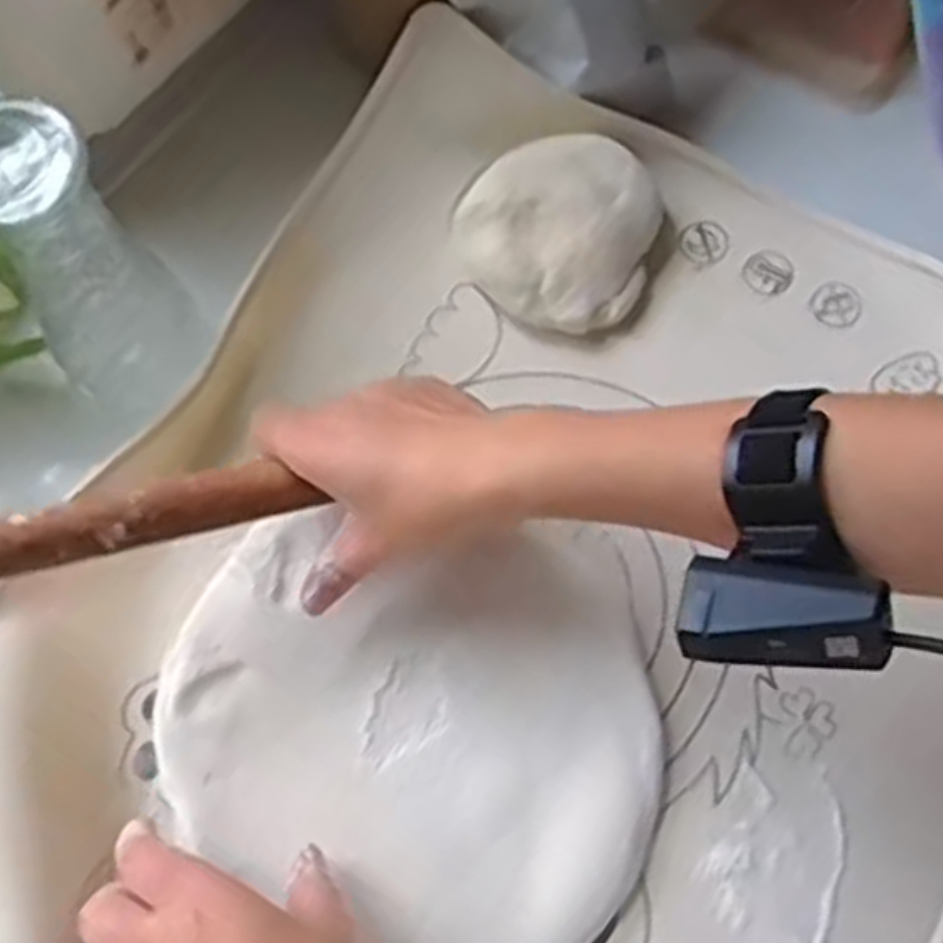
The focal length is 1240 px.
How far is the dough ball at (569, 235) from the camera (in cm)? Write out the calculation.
Endpoints: (449, 228), (661, 228)
Physical size ≈ 10.9 cm
Size in the image = 661 - 449 = 212 px
Depth = focal length × physical size / size in the image = 1240 × 10.9 / 212 = 63.8 cm
